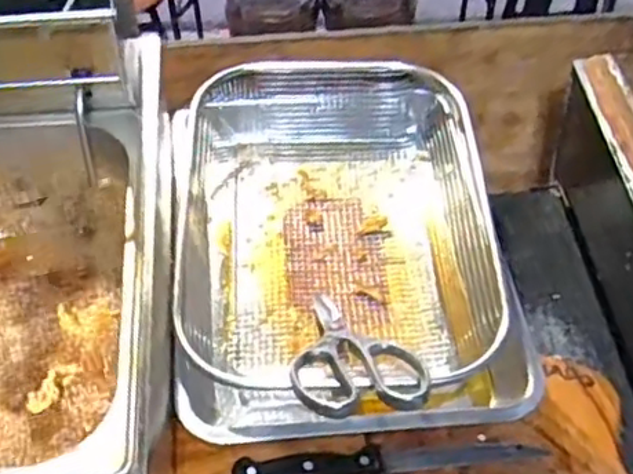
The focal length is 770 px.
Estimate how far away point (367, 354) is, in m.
0.606
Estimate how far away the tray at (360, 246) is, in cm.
70.3
